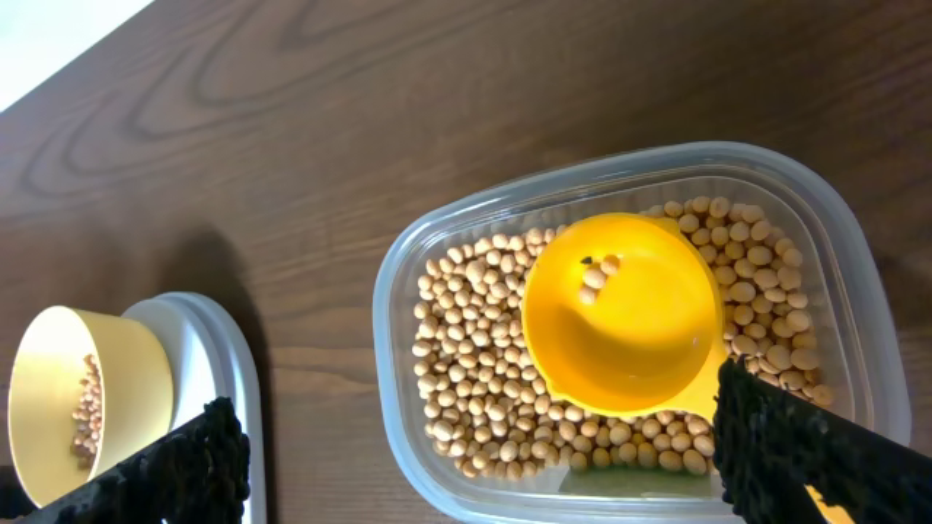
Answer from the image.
Q: How wide should I open the fingers to get around the yellow scoop? (Unit: cm) Just the number.
A: 6.4
Q: What's the depth of the bowl in this frame? (Unit: cm) Just the number.
A: 31.7
